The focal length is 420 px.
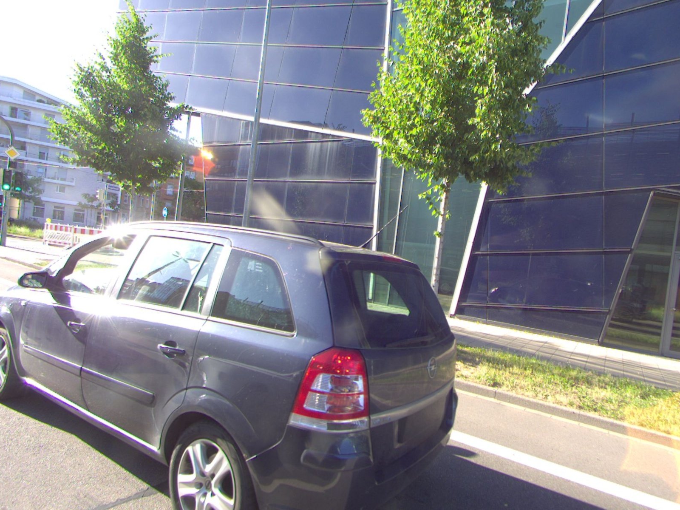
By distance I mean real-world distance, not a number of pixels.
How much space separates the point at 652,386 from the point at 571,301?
358 cm

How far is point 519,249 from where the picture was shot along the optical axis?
10.6 metres

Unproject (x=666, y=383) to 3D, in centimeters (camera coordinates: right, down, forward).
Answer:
(545, 207, 662)

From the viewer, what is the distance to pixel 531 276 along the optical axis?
33.9ft

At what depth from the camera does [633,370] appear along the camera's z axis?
24.1ft

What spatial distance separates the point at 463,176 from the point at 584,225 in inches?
190

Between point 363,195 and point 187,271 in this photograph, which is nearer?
point 187,271

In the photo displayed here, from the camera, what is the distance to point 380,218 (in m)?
13.1

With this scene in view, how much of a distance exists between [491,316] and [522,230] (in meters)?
2.30

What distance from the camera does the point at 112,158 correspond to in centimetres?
1281

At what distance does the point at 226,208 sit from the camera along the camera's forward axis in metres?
17.0

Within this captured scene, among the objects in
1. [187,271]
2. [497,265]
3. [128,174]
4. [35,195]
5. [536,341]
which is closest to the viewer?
[187,271]

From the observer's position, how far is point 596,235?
9587mm

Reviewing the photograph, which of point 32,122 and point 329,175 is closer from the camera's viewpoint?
point 329,175

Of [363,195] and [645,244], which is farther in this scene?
[363,195]

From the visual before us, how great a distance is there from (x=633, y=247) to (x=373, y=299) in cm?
968

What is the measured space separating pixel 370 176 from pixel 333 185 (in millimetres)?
1460

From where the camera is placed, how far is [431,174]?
22.4 feet

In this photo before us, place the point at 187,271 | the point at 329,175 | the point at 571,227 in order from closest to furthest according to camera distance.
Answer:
the point at 187,271, the point at 571,227, the point at 329,175

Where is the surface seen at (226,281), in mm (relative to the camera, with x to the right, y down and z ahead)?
(-634, 146, 2402)

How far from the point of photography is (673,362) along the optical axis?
8.39 meters

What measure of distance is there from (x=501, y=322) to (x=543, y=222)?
2.67 metres

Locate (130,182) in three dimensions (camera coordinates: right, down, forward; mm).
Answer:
(-5984, -1999, 12507)
